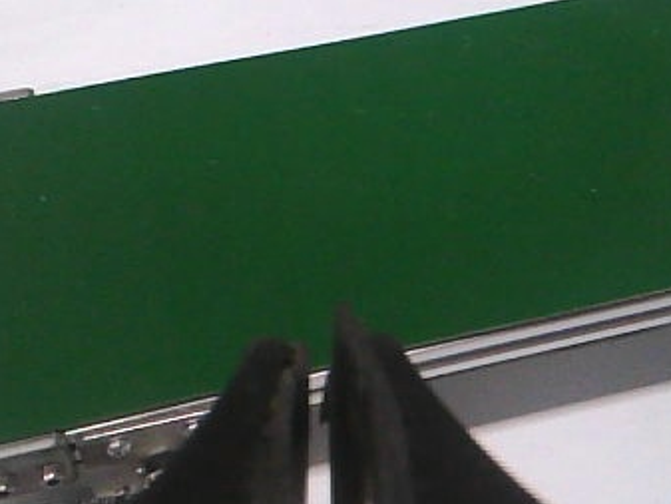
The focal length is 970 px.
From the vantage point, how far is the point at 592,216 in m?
0.358

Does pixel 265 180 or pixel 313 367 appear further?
pixel 265 180

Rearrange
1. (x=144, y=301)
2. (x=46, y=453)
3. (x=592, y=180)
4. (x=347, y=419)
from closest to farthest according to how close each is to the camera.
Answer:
(x=347, y=419), (x=46, y=453), (x=144, y=301), (x=592, y=180)

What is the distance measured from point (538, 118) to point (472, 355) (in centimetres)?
10.7

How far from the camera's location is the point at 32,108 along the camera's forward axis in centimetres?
38.9

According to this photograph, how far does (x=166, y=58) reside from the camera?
503 mm

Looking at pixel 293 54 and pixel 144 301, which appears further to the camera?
pixel 293 54

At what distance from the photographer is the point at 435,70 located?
403 mm

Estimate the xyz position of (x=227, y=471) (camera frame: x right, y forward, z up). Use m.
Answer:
(-0.009, 0.084, -0.018)

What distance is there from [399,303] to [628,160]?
110mm

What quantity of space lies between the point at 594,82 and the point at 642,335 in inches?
4.27

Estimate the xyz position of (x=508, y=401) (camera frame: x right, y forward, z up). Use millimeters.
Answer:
(65, 373, -55)

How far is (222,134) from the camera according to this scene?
0.382 meters

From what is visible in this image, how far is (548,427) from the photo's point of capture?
0.384 meters

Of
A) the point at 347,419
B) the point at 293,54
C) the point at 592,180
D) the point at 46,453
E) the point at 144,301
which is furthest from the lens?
the point at 293,54

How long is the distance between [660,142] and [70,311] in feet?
0.749

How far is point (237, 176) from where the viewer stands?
1.216ft

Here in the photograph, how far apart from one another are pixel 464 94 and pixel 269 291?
12.1cm

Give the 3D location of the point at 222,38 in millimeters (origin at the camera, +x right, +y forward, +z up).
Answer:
(-61, 512, 113)

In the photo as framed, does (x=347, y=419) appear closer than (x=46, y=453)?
Yes

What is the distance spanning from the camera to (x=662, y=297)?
0.340 metres

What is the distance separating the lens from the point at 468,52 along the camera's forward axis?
40.8 cm

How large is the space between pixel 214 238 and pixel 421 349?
85 millimetres
